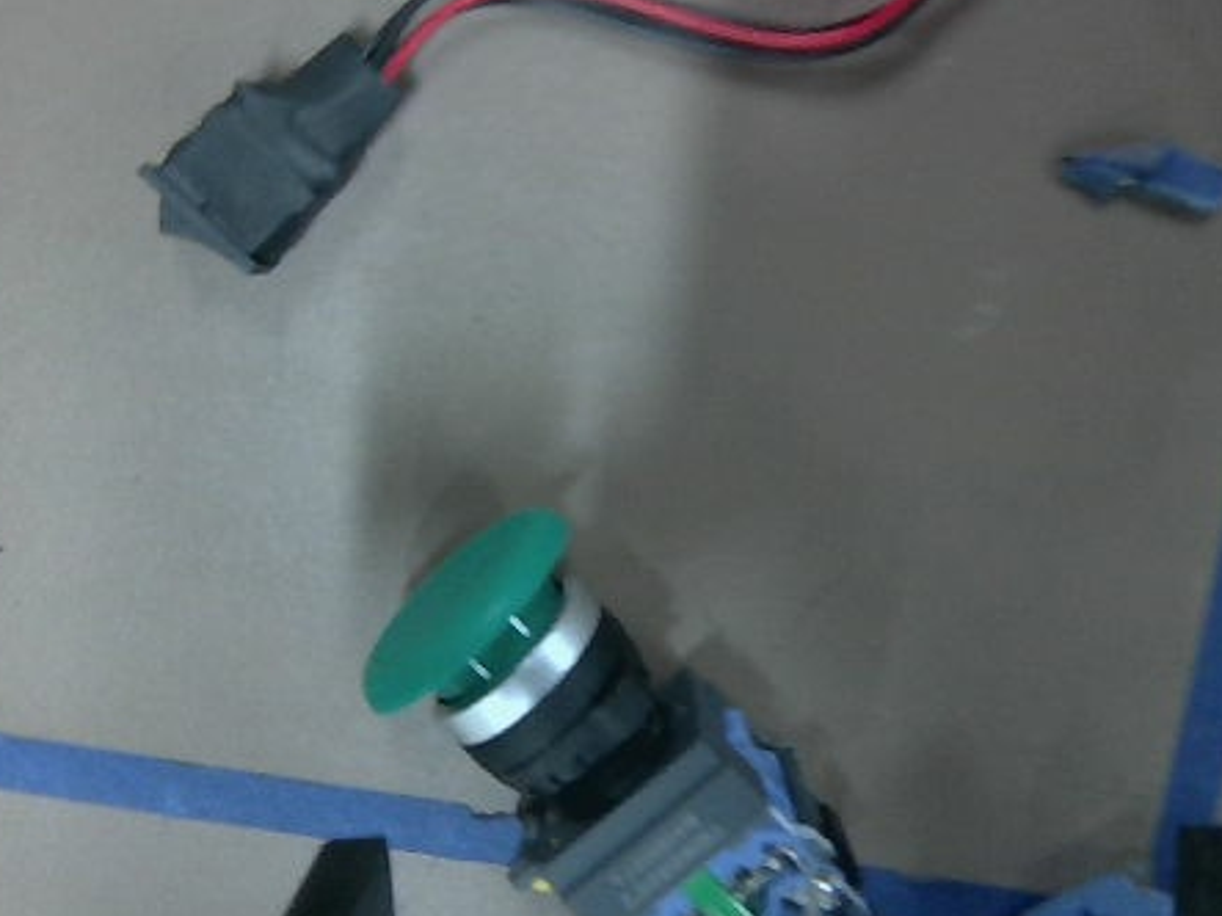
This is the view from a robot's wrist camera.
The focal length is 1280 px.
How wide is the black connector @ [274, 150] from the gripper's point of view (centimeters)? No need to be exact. 2cm
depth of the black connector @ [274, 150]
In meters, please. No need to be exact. 0.18m
